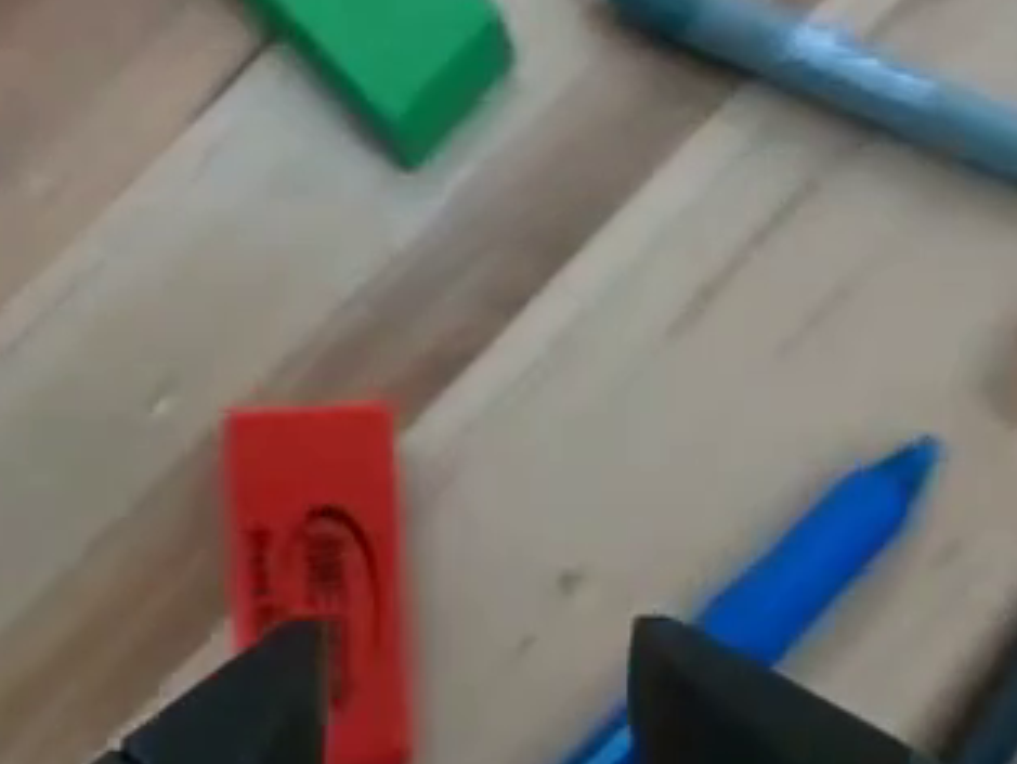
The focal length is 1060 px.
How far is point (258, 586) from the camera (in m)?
0.127
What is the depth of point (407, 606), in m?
0.136
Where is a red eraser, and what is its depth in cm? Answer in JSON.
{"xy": [316, 570], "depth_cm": 12.9}
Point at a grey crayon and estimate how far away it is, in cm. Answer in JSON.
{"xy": [735, 27], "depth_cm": 13.4}
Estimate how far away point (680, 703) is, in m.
0.090
